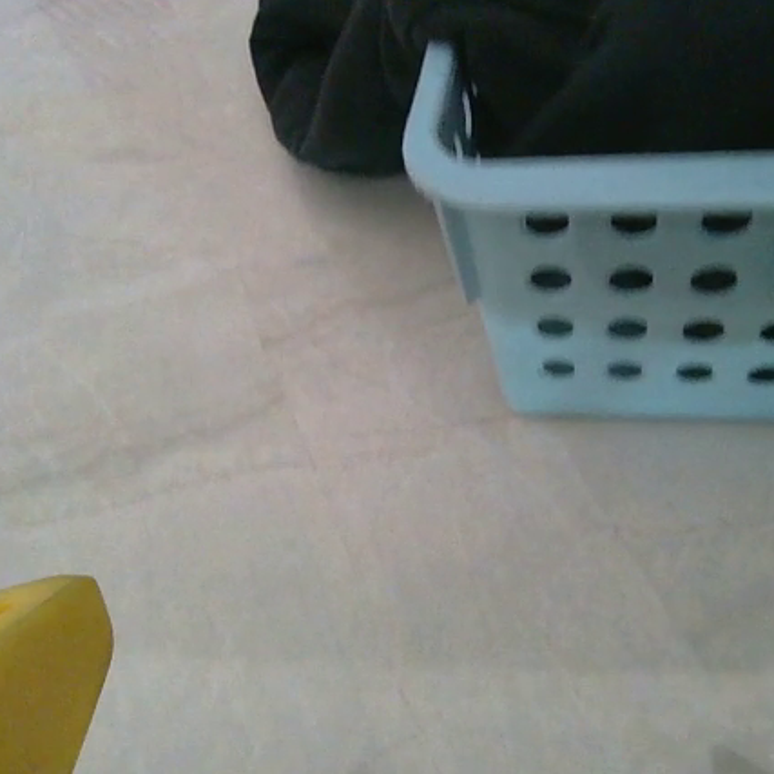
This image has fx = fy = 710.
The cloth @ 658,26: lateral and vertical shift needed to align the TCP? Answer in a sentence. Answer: Slide 31 mm to the right and 68 mm up.
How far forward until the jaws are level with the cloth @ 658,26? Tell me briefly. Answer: 55 mm ahead.
